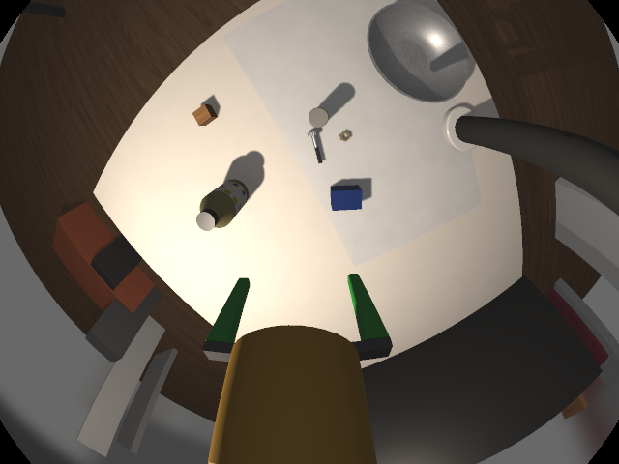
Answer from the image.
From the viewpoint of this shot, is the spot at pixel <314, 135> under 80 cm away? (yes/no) Yes.
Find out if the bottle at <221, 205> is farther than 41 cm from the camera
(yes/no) No.
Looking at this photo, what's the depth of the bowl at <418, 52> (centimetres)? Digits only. 28.2
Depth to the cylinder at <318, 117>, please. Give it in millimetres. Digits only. 284
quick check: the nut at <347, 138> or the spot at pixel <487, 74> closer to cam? nut at <347, 138>
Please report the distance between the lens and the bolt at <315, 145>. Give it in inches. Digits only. 14.2
